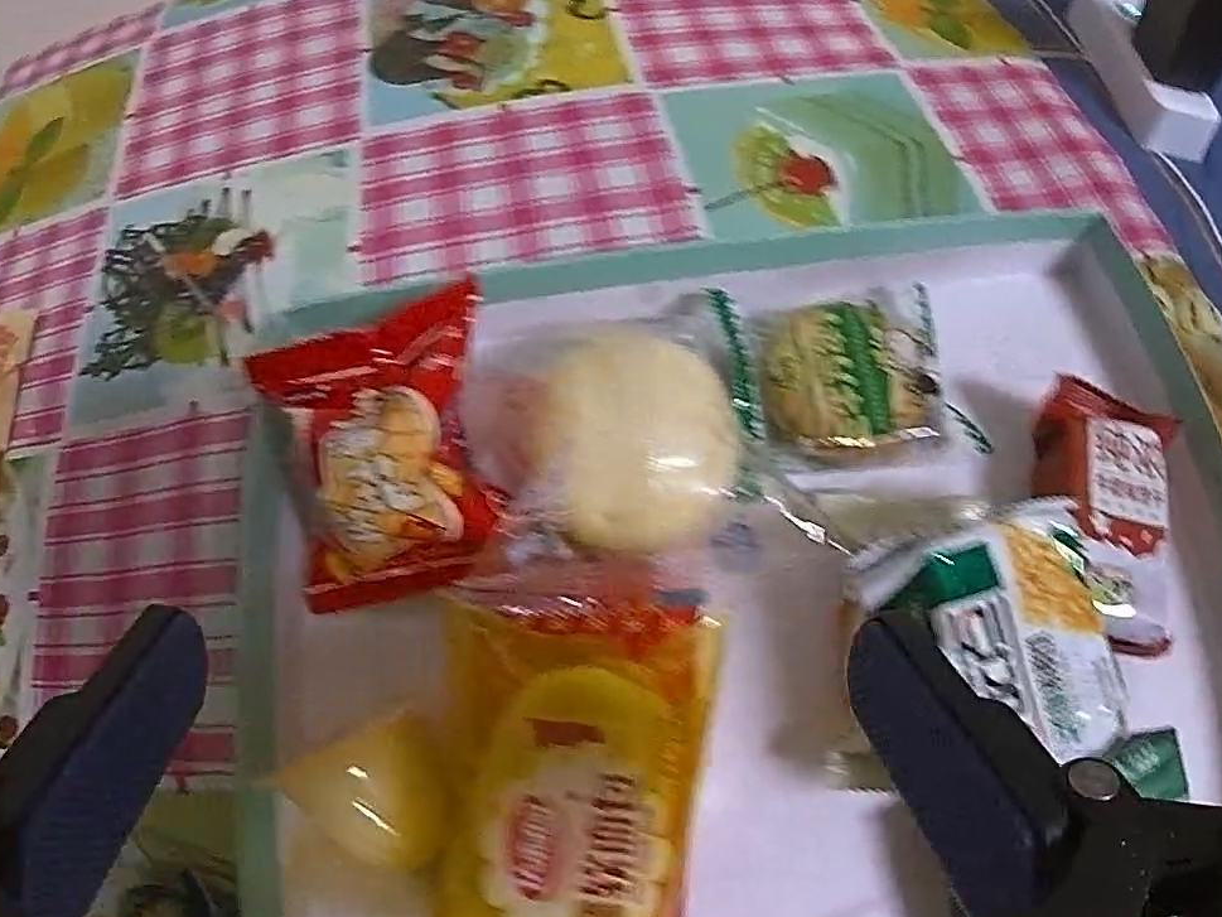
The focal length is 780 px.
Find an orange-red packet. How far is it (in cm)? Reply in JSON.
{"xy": [370, 397], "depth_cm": 19.3}
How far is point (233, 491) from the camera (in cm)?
23.7
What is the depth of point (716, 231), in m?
0.27
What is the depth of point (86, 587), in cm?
22.5
